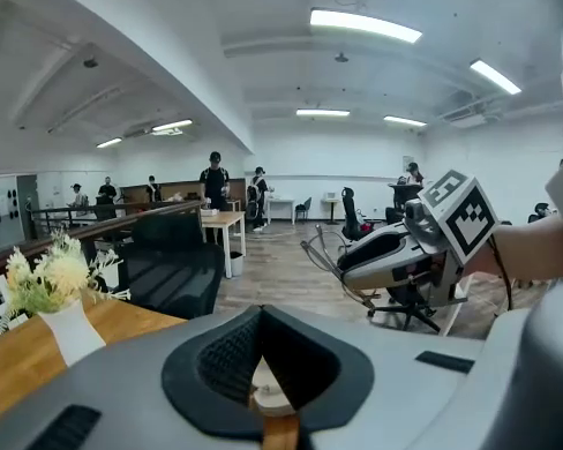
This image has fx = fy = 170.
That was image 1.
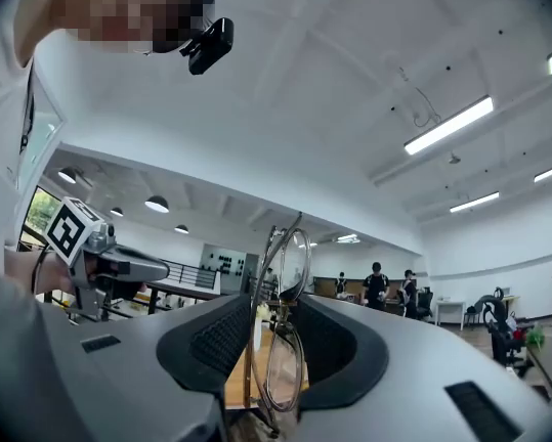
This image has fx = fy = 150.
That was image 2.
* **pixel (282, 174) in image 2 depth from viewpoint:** 2.11m
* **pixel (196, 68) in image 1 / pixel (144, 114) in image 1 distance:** 3.58m
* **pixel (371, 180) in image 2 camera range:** 3.13m
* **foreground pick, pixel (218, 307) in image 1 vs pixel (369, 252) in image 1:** Pixel (369, 252) in image 1
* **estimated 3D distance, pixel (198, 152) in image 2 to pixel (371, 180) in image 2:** 3.42m
